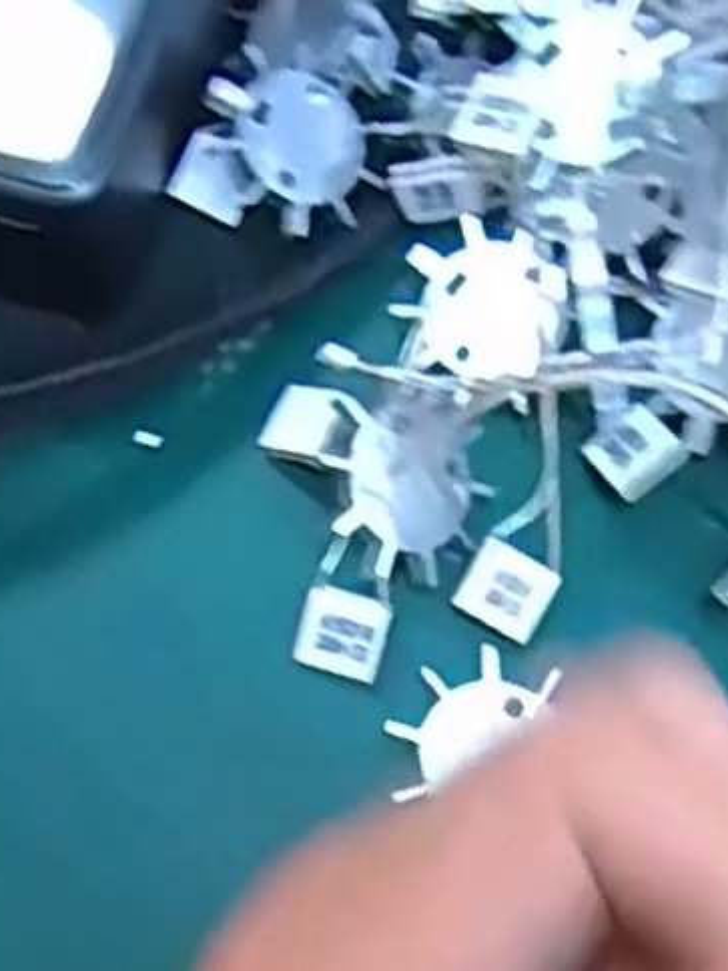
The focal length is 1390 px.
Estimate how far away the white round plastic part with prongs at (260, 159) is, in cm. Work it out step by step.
Opposite edges: (167, 184), (384, 184)
Actual size ≈ 4.7 cm
Size in the image = 384 - 167 = 217 px
Depth = focal length × actual size / size in the image = 1390 × 4.7 / 217 = 30.1 cm
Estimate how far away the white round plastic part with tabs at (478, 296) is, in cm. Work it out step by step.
Opposite edges: (390, 307), (567, 308)
Actual size ≈ 3.7 cm
Size in the image = √((567 - 390)² + (308 - 307)²) = 177 px
Depth = focal length × actual size / size in the image = 1390 × 3.7 / 177 = 29.1 cm
